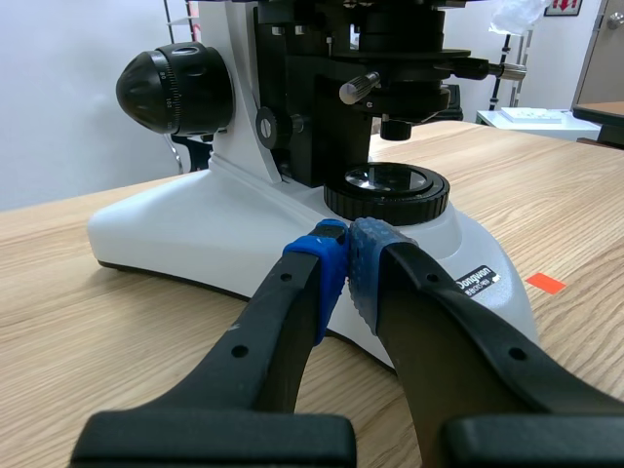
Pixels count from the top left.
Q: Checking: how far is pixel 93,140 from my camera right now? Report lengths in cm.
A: Approximately 114.1 cm.
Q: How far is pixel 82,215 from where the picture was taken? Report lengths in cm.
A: Approximately 37.3 cm.
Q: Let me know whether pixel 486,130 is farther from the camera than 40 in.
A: No.
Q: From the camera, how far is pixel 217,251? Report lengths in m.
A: Approximately 0.223 m.
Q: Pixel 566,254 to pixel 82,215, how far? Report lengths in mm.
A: Approximately 433 mm.
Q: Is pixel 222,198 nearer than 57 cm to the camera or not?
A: Yes.
